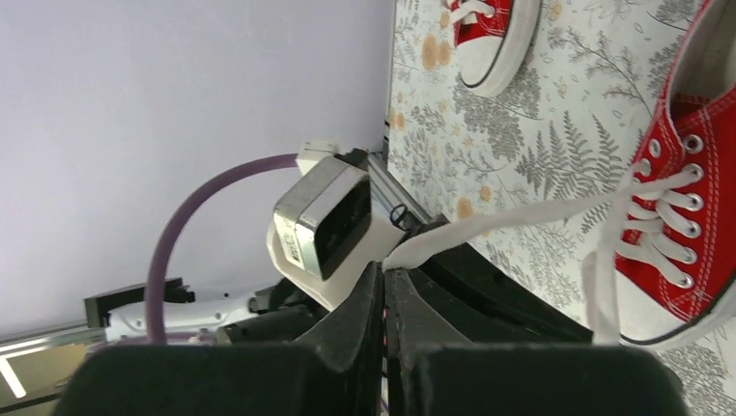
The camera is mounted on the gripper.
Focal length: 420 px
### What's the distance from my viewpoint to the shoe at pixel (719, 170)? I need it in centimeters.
Maybe 19.7 centimeters.

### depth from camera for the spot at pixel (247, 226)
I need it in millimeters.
850 millimeters from the camera.

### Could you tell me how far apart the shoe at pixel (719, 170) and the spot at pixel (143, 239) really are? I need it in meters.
roughly 0.839 meters

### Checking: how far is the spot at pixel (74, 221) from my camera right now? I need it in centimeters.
73.4 centimeters or so.

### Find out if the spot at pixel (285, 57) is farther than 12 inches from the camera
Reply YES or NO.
YES

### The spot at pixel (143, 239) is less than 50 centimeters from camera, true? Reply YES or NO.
NO

